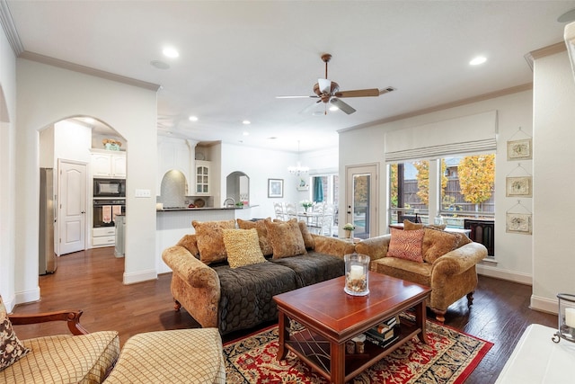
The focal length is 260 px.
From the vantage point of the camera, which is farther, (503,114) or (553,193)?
(503,114)

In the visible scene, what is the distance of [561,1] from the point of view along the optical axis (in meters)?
2.16

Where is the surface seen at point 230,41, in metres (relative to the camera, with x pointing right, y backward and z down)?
(-0.60, -2.75, -1.57)

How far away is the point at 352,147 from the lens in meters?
6.18

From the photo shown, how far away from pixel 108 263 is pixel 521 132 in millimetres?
7102

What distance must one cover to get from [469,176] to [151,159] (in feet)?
17.7

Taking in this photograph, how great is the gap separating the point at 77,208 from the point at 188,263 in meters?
5.07

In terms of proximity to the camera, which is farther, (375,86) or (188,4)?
(375,86)

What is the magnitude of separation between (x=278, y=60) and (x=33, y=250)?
3653mm

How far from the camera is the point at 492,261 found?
163 inches

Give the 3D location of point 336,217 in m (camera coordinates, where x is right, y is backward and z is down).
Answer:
(1.63, -8.77, 0.84)

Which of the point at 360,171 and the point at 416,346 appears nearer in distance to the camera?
the point at 416,346

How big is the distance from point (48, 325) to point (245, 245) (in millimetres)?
1996

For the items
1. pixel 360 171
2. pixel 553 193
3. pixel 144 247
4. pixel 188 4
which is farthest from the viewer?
pixel 360 171

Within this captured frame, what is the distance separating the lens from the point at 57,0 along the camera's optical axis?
2197 millimetres

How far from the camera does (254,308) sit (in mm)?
2412

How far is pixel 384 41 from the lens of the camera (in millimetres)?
2723

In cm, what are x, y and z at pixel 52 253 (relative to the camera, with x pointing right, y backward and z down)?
(-372, -417, 97)

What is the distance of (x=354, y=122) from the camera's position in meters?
5.75

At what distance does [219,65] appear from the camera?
128 inches

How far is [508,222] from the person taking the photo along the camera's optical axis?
397cm

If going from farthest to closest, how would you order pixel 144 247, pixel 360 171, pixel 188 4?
1. pixel 360 171
2. pixel 144 247
3. pixel 188 4

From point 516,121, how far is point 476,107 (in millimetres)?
595
